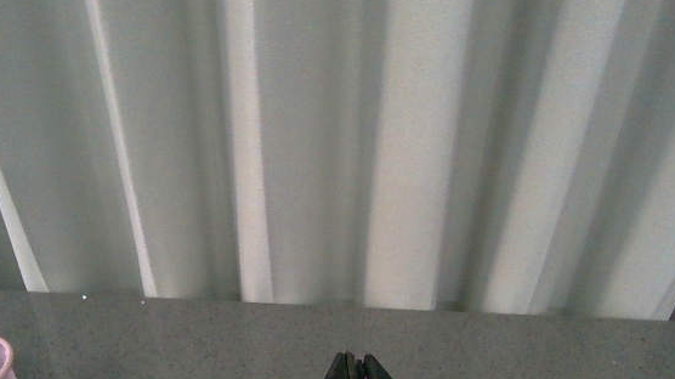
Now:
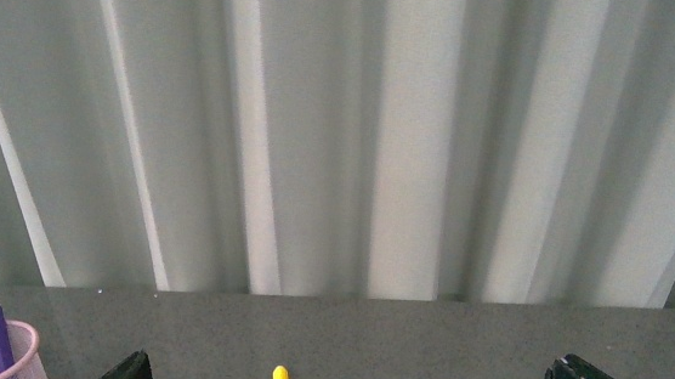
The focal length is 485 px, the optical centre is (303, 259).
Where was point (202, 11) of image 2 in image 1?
[192, 4]
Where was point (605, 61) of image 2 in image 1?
[616, 64]
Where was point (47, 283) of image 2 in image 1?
[29, 288]
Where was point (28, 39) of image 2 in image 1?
[6, 31]
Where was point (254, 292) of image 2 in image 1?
[245, 299]
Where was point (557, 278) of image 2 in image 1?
[560, 288]
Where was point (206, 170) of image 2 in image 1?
[197, 172]
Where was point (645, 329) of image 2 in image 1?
[650, 343]
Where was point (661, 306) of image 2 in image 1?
[666, 318]
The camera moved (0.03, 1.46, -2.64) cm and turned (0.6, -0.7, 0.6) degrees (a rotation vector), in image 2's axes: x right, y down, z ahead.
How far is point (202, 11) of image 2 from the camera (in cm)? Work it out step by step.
Match in image 1: (192, 4)
Lens distortion: small
Without the rotation = (192, 4) rotated by (-0.6, 0.7, -0.6) degrees = (196, 12)
Disparity in x = 196 - 202 = -6 px, too small to triangulate
Depth by eye: about 52.6 cm
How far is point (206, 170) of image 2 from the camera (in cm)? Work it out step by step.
Match in image 1: (197, 172)
Lens distortion: small
Without the rotation = (197, 172) rotated by (-0.6, 0.7, -0.6) degrees = (203, 179)
Disparity in y = 179 - 170 = 9 px, too small to triangulate
Depth by eye: about 61.3 cm
